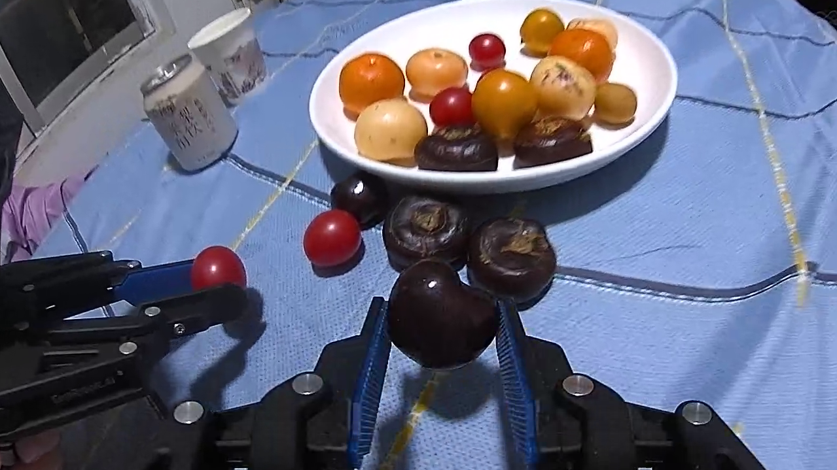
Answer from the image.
To drag a selection box from the center of the dark fruit @ 440,321 to the center of the paper cup @ 225,46 in top-origin pixel coordinates, would the y displacement be positive or negative?
negative

If objects are stored in an array ordered by image column, with index 0 at the left, which gets the last index: the dark fruit @ 440,321 or the paper cup @ 225,46?
the dark fruit

If every pixel's x is replaced by the image width minus x, which side of the dark fruit @ 440,321 does the paper cup @ 225,46 land on, left or right?
right

Lowering the maximum range of a depth filter until one of the paper cup @ 225,46 or the dark fruit @ 440,321 is dropped, which goes first?
the paper cup

With focus locked on the paper cup @ 225,46, does the dark fruit @ 440,321 sit behind the focus or in front of the focus?
in front of the focus

